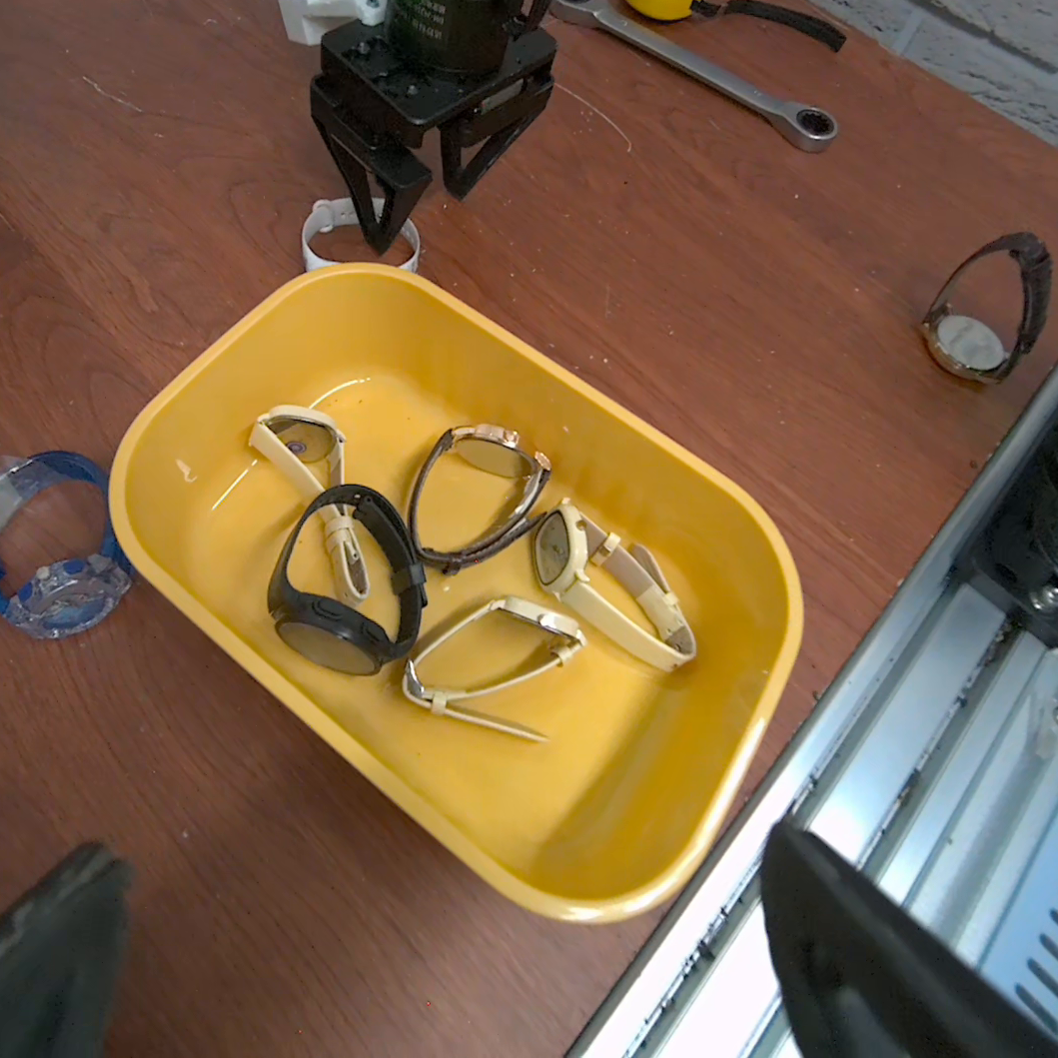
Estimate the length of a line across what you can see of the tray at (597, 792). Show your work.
Actual span ~ 24.3 cm
Edge pixels: (216, 343), (737, 791)
Span in pixels = sqrt((737 - 216)**2 + (791 - 343)**2) = 687 px
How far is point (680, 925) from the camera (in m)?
0.250
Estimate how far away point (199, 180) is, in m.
0.407
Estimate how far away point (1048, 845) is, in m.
0.272
